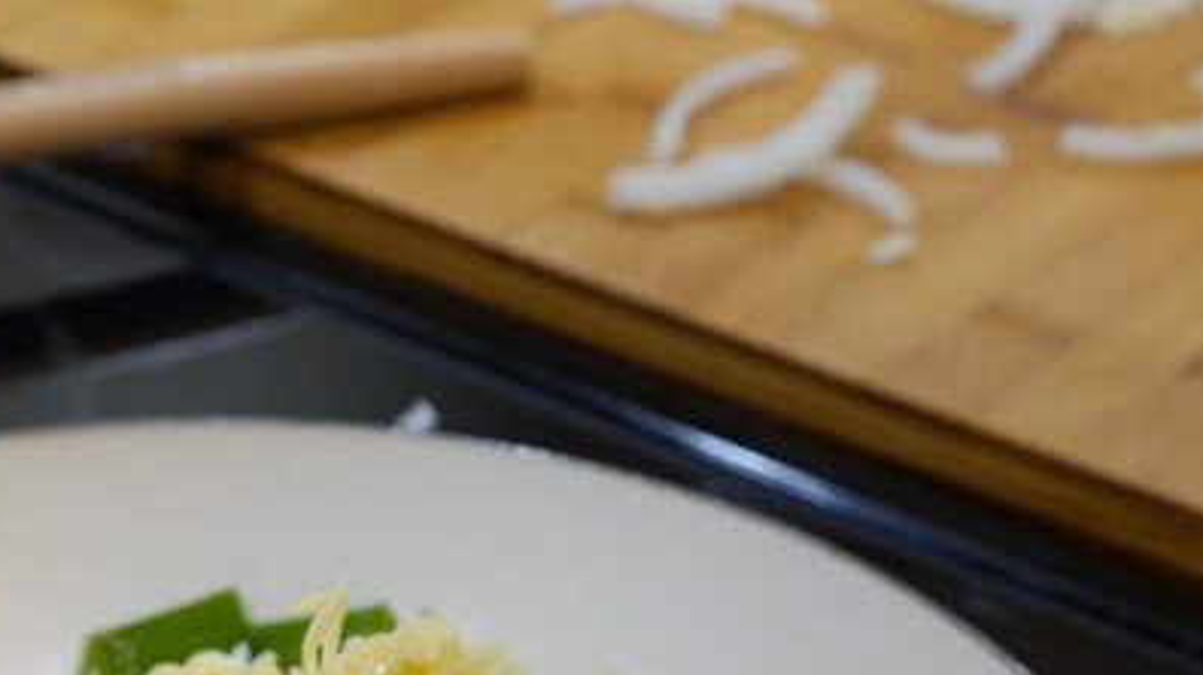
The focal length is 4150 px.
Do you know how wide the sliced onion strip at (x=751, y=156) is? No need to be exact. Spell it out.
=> Ten millimetres.
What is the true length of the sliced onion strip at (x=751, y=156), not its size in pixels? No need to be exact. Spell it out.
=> Fifty-six millimetres.
